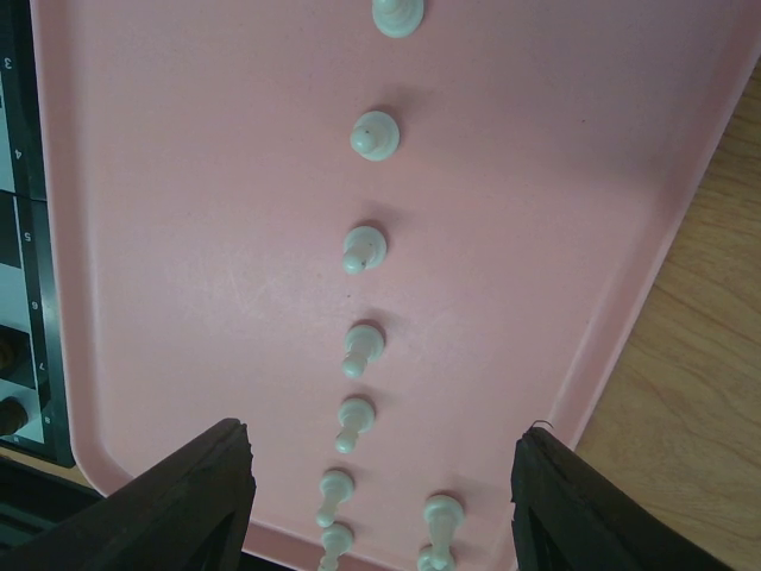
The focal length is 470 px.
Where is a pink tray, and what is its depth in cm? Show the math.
Position in the image: (209, 187)
Edges: (60, 285), (649, 285)
Size in the image = 649 - 60 = 589 px
Actual size ≈ 22.8 cm
Depth = focal length · actual size / size in the image = 470 · 22.8 / 589 = 18.2 cm
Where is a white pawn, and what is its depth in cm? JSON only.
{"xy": [337, 484], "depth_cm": 21.3}
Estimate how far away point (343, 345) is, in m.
0.19
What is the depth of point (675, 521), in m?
0.19
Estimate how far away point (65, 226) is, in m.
0.19
